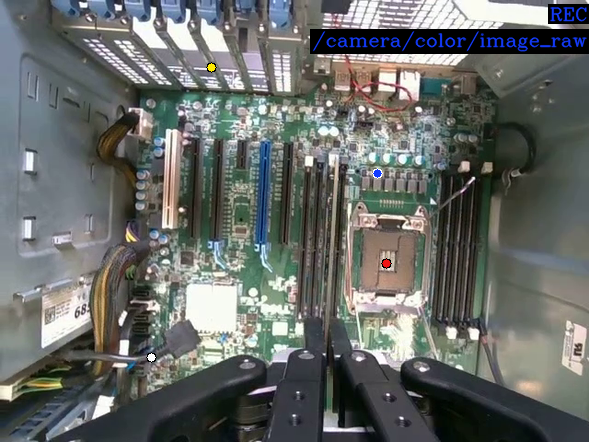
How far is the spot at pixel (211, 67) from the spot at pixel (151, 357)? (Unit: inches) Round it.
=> 8
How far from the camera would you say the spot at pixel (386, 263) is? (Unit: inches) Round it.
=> 13
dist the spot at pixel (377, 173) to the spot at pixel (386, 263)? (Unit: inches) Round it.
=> 3
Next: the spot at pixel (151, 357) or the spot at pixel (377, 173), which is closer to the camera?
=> spot at pixel (151, 357)
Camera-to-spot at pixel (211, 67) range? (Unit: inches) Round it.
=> 11
